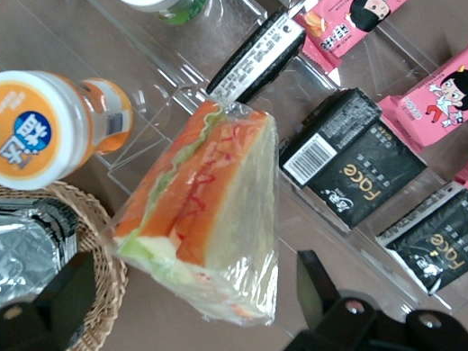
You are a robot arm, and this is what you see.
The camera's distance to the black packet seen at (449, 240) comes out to 25.1 cm.
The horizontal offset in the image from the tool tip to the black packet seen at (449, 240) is 17.7 cm right.
